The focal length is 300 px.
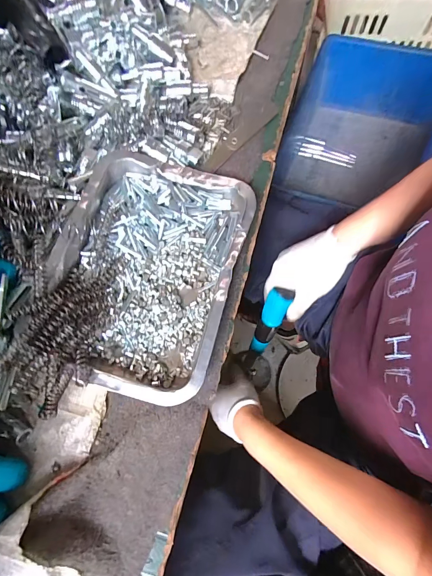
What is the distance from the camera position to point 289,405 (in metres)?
0.800

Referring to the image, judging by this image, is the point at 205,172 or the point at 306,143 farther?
the point at 306,143

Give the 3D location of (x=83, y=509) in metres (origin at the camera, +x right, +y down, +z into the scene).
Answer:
(-0.123, 0.208, 0.255)

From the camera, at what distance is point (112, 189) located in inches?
14.64

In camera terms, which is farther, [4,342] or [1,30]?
[1,30]

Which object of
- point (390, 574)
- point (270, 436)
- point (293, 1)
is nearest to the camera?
point (390, 574)

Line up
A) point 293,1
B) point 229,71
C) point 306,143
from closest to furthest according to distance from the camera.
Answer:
point 229,71 → point 293,1 → point 306,143

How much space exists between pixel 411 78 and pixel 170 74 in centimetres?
57.9

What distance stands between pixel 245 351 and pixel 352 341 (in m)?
0.523

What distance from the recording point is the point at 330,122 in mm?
807

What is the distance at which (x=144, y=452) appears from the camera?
0.274 m

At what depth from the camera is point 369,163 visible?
29.64 inches

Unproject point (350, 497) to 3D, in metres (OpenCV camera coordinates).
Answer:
(0.130, 0.204, 0.261)

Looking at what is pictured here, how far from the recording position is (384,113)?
786 millimetres

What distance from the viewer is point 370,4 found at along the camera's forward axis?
93.5cm

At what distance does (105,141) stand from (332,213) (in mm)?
348

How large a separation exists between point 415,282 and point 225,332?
17.4 cm

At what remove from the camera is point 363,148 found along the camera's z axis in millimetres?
772

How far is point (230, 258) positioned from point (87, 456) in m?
0.243

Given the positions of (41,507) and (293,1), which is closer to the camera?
(41,507)

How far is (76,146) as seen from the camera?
39.4 centimetres

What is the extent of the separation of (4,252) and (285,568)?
441mm

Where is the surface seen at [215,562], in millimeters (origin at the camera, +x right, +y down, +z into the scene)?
(0, 312, 297)
